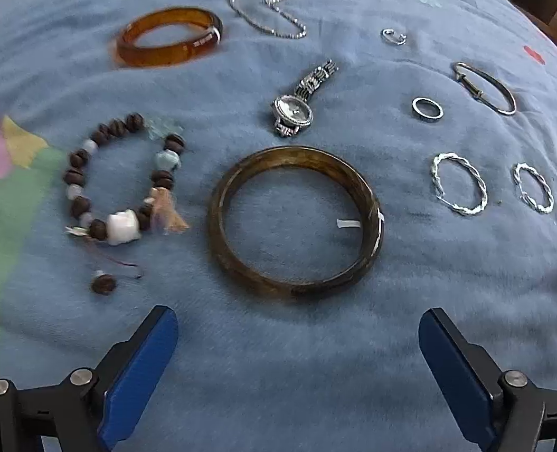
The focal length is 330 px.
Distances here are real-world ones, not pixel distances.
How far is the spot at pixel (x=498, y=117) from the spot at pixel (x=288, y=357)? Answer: The spot at pixel (x=498, y=117) and the spot at pixel (x=288, y=357) sit about 23.1 centimetres from each other.
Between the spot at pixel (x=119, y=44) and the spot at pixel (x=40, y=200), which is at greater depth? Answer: Between the spot at pixel (x=119, y=44) and the spot at pixel (x=40, y=200), the one lying at greater depth is the spot at pixel (x=119, y=44).
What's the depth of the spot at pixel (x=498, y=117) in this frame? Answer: The spot at pixel (x=498, y=117) has a depth from the camera of 20.1 centimetres.
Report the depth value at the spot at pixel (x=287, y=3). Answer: From the lens, the spot at pixel (x=287, y=3) is about 24.0 centimetres away.
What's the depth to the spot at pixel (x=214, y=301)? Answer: The depth of the spot at pixel (x=214, y=301) is 12.2 centimetres.
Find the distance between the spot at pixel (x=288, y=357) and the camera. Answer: From the look of it, the spot at pixel (x=288, y=357) is 11.4 centimetres from the camera.
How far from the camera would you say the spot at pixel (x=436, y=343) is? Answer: Measured from the camera, the spot at pixel (x=436, y=343) is 9.3 centimetres away.
